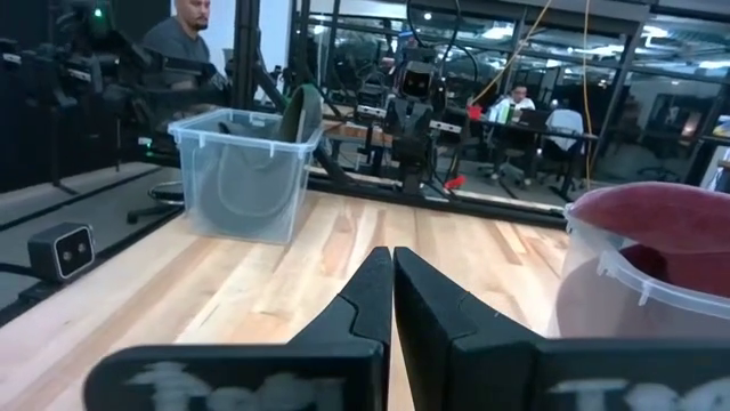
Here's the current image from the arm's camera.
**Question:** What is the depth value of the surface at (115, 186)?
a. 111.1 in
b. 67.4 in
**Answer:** a

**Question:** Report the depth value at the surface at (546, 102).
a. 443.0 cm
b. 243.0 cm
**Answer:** a

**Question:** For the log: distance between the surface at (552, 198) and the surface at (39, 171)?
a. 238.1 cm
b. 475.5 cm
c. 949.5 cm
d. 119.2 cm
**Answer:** b

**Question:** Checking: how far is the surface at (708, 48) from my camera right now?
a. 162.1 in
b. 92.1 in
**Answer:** a

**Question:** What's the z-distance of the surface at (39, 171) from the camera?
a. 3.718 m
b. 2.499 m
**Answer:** b

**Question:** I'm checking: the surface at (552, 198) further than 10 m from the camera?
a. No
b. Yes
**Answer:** a

